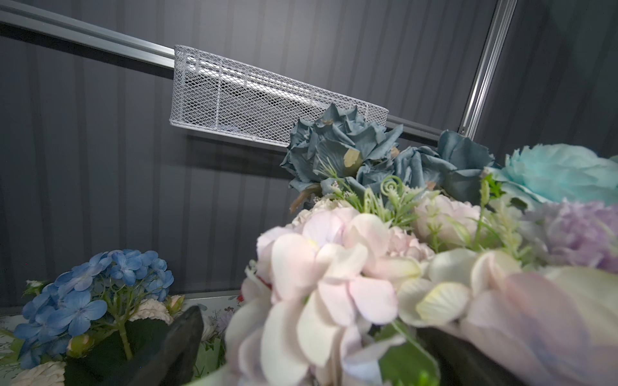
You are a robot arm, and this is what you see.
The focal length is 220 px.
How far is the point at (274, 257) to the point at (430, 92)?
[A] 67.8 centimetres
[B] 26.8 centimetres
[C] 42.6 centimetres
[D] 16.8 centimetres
A

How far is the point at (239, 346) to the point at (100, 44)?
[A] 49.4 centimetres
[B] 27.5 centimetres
A

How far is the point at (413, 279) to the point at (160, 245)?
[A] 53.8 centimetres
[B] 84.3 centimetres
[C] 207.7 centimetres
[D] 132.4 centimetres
A

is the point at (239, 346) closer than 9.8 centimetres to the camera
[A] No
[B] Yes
B

